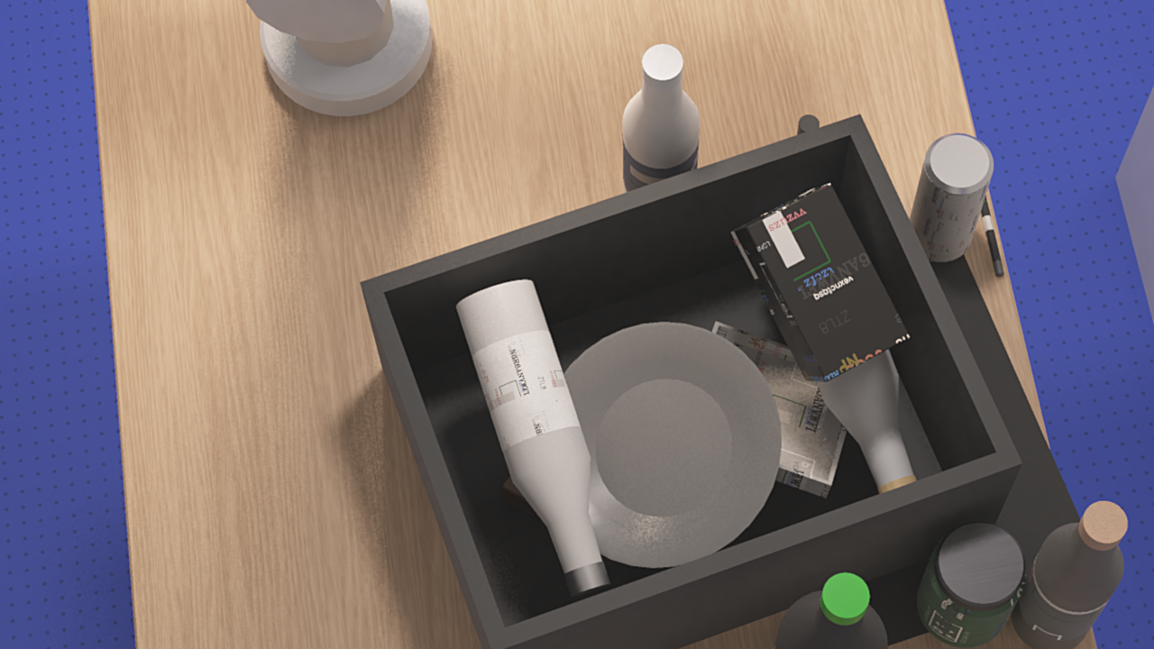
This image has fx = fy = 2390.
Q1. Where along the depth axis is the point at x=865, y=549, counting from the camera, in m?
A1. 1.76

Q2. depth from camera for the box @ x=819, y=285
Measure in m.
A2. 1.72

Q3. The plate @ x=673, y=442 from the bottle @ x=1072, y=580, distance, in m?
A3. 0.31

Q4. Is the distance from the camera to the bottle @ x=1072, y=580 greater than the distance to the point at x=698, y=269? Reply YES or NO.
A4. NO.

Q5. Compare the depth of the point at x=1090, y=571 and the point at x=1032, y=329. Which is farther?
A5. point at x=1032, y=329

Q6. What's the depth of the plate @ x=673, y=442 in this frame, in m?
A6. 1.78

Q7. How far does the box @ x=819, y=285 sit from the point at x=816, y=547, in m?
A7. 0.19

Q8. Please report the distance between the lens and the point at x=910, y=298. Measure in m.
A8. 1.80

